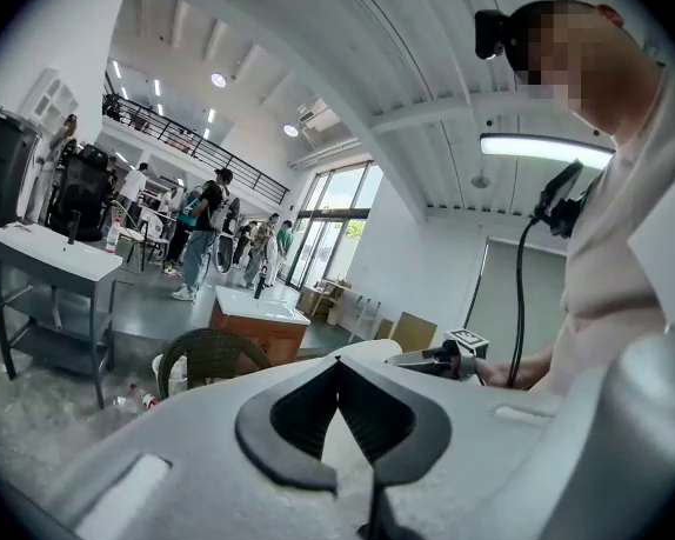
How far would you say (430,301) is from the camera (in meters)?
2.669

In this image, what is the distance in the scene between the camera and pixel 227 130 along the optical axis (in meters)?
4.883

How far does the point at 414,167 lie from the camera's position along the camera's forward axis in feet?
7.232

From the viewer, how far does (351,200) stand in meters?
5.018

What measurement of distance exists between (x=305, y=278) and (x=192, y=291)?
3.617 metres

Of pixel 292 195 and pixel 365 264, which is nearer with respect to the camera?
pixel 365 264

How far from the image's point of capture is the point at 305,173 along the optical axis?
6.857 meters

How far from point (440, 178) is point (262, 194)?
6.520m

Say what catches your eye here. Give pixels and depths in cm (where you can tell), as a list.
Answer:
- cushion (379, 348)
- chair (209, 353): 74.3 cm

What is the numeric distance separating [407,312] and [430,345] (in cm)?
66.6

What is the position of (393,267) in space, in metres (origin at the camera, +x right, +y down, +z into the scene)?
(1.059, -0.045, 3.276)

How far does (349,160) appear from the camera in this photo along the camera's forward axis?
17.915 ft

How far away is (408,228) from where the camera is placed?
10.747ft

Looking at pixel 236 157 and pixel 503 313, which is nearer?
pixel 503 313

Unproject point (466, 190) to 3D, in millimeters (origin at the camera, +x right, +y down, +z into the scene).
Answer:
(1861, -1169, 2112)

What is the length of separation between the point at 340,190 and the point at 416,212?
10.959 feet

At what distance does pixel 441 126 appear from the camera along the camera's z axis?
1371 mm

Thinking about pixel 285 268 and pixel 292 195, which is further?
pixel 292 195
